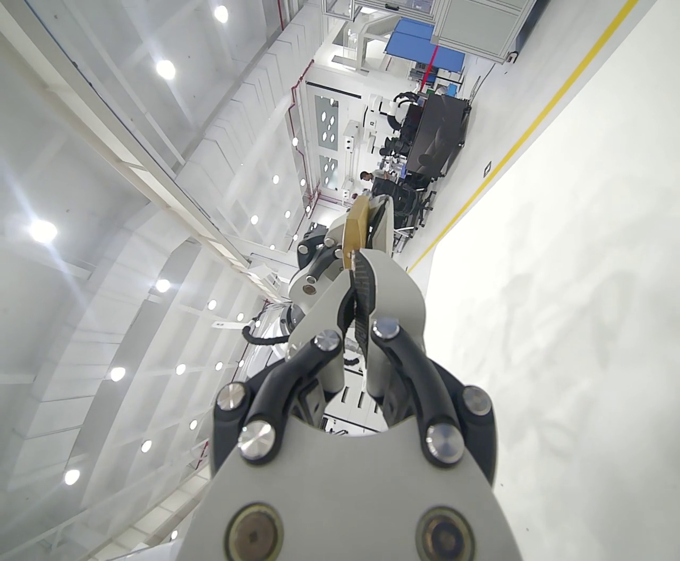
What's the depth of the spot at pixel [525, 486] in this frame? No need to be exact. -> 0.2m
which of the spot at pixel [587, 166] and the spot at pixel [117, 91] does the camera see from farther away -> the spot at pixel [117, 91]
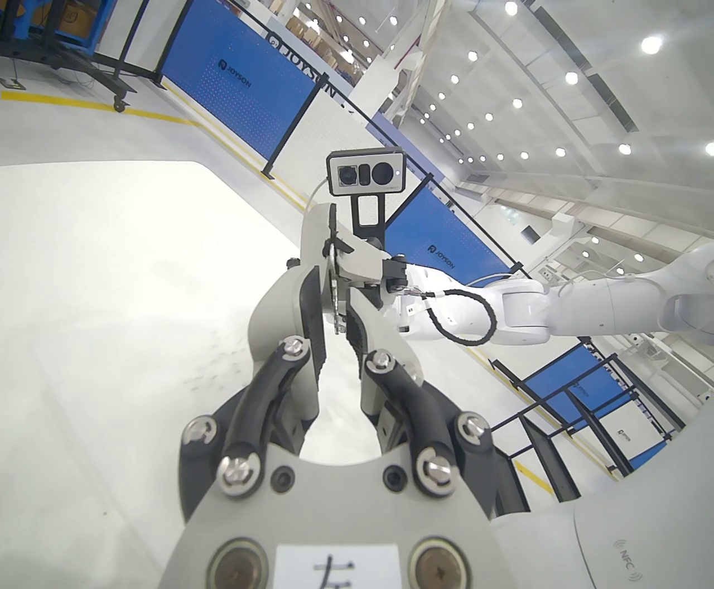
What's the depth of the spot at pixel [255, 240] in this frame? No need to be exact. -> 0.5m
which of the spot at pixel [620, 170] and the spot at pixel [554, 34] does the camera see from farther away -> the spot at pixel [620, 170]
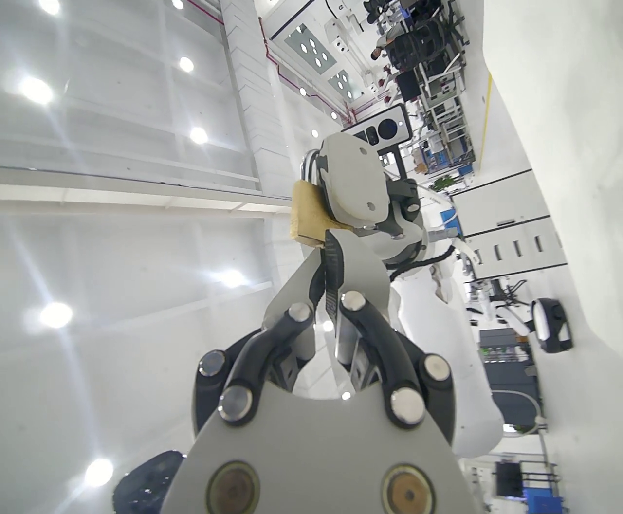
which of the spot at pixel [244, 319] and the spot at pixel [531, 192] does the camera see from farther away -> the spot at pixel [244, 319]
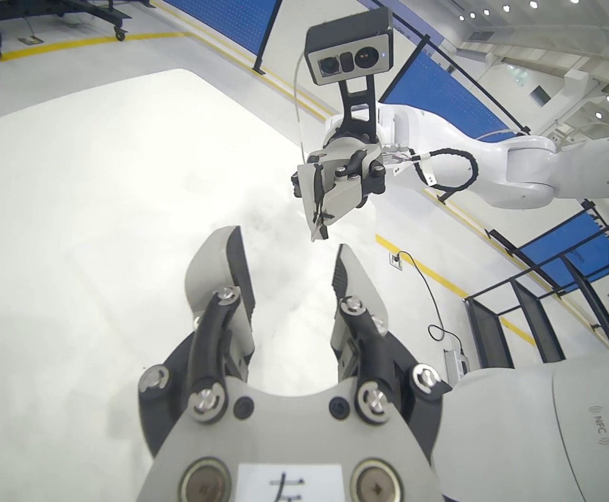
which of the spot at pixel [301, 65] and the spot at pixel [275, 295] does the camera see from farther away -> the spot at pixel [301, 65]
